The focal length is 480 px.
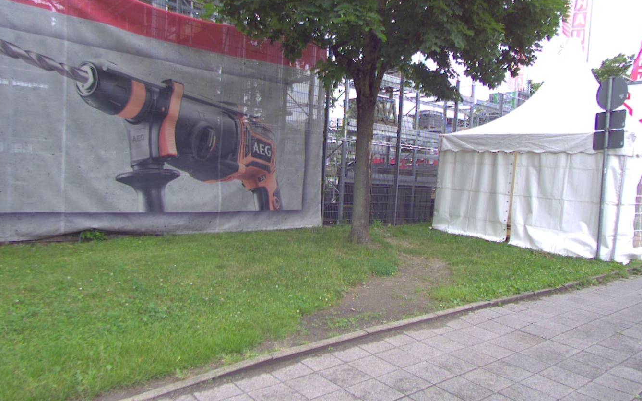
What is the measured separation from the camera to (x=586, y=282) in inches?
280

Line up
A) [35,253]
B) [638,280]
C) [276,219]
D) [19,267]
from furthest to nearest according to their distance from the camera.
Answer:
[276,219]
[638,280]
[35,253]
[19,267]

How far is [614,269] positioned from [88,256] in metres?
8.08

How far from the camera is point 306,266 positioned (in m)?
6.20

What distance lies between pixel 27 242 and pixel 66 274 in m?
2.36

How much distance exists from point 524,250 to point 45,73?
8.63 metres

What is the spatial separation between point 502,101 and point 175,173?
447 inches

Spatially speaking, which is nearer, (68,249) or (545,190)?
(68,249)

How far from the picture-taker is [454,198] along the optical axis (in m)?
11.6

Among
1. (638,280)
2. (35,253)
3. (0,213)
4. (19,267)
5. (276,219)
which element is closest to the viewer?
(19,267)

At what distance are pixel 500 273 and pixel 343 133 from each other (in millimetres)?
5302

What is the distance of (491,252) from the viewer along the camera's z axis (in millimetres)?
8637

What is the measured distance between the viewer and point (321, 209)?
10.6 meters

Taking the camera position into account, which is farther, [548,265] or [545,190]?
[545,190]

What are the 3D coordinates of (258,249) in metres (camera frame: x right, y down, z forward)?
(-0.95, 0.72, 7.21)

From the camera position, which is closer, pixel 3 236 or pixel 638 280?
pixel 3 236

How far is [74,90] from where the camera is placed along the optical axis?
7159mm

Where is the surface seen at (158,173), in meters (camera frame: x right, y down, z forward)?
(-2.83, -0.46, 8.16)

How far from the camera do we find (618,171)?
8.83m

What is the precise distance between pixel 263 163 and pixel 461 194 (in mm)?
4880

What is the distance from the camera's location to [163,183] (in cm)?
818

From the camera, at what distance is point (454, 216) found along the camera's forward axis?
11.6 meters

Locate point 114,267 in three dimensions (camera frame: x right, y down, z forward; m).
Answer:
(-2.33, 0.73, 5.28)
